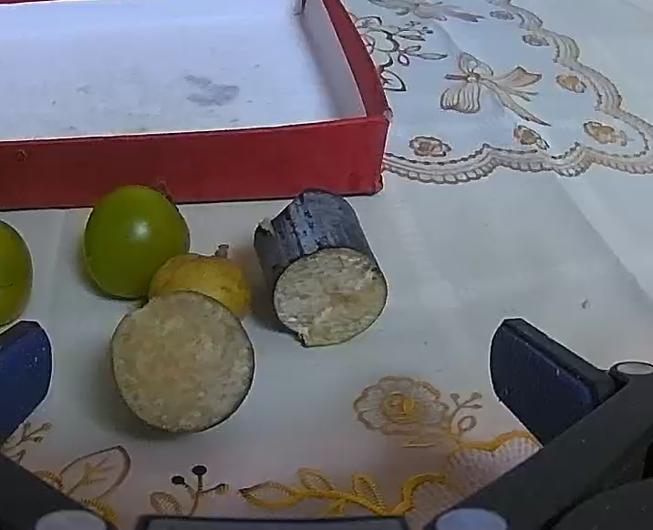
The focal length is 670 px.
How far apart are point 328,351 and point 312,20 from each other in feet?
0.77

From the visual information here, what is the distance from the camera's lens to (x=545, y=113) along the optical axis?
0.34 m

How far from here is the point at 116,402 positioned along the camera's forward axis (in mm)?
186

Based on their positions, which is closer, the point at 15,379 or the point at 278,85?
the point at 15,379

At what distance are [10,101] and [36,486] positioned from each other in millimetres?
291

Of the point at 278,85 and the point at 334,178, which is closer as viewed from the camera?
the point at 334,178

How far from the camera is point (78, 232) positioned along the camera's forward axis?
0.788 feet

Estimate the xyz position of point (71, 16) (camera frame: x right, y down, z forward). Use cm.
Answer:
(-15.2, -14.6, 36.9)

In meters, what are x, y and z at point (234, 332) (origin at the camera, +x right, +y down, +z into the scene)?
(-0.021, 0.016, 0.160)

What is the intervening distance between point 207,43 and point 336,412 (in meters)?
0.25

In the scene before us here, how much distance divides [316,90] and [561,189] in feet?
0.43

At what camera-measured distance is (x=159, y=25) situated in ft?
1.24

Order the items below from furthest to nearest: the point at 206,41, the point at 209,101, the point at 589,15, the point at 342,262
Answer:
the point at 589,15
the point at 206,41
the point at 209,101
the point at 342,262

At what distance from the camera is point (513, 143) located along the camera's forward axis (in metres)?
0.31

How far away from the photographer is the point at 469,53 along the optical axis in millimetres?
383

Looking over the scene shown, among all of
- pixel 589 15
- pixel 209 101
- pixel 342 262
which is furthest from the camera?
pixel 589 15

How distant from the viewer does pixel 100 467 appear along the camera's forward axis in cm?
16.8

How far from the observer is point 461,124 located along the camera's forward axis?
1.059ft

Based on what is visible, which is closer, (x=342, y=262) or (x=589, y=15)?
(x=342, y=262)

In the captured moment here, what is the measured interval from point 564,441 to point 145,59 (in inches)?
12.82

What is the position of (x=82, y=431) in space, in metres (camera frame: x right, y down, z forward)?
(-0.066, 0.048, 0.177)

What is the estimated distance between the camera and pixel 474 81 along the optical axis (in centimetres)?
35.7

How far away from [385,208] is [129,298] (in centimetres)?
10.6
